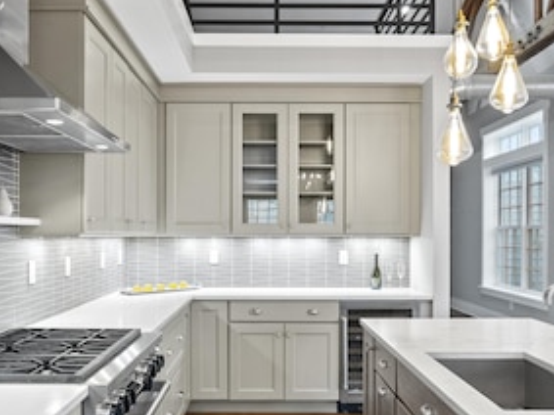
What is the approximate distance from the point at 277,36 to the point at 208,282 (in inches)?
82.3

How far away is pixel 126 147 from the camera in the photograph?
2778 millimetres

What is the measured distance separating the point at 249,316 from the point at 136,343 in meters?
1.87

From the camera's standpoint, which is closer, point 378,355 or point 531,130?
point 378,355

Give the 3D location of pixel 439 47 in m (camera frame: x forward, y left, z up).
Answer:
(4.23, -1.21, 1.18)

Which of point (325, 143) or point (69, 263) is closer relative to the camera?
point (69, 263)

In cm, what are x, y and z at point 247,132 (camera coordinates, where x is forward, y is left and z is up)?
(463, 25, 61)

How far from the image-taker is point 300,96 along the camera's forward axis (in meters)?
4.54

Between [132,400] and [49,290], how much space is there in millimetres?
1285

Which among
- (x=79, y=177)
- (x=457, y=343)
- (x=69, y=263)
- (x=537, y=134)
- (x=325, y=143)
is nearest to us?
(x=457, y=343)

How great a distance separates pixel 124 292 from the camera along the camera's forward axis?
14.2 ft

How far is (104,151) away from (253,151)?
1.84 metres

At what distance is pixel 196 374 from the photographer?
4.15 metres

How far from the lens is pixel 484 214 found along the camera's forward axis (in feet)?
25.9

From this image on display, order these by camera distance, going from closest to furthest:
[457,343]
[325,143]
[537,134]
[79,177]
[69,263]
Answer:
1. [457,343]
2. [79,177]
3. [69,263]
4. [325,143]
5. [537,134]

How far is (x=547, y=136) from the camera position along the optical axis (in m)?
6.26

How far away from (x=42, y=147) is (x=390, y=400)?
197 centimetres

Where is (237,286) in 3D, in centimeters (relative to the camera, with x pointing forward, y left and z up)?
(477, 34, -70)

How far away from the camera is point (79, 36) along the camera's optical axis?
8.80ft

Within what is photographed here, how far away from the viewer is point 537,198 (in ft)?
22.0

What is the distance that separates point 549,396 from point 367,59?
2918 mm

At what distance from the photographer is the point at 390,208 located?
14.8ft
